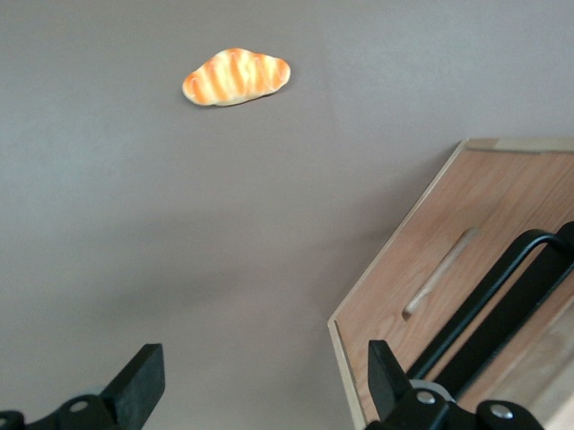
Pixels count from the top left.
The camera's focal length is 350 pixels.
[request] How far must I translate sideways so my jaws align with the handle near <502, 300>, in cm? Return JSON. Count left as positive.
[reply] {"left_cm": -17.6}
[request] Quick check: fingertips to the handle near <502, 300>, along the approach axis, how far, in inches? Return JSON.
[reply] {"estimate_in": 3.8}
